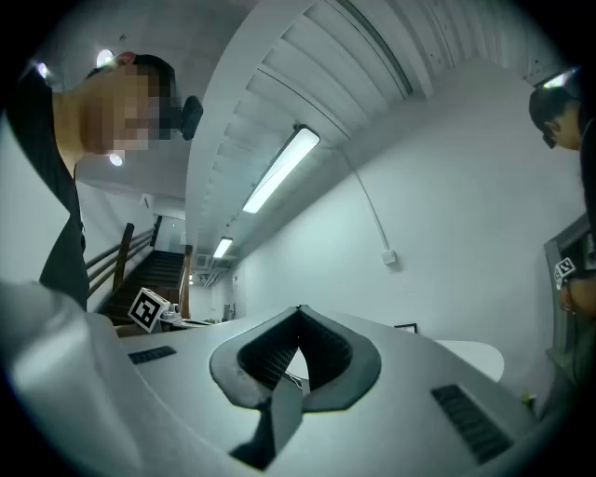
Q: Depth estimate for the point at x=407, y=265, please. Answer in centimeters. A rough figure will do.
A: The point at x=407, y=265 sits about 79 centimeters away.
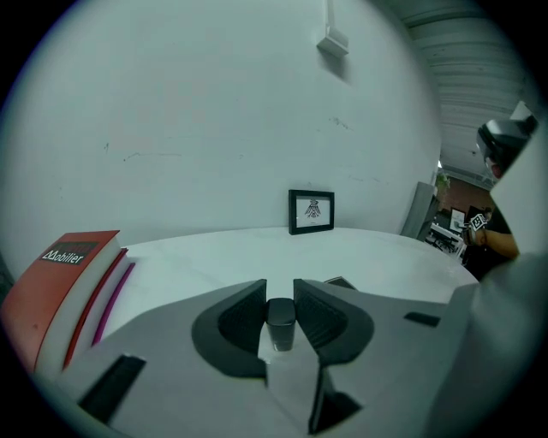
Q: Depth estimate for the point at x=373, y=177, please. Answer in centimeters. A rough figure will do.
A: The point at x=373, y=177 sits about 43 centimeters away.
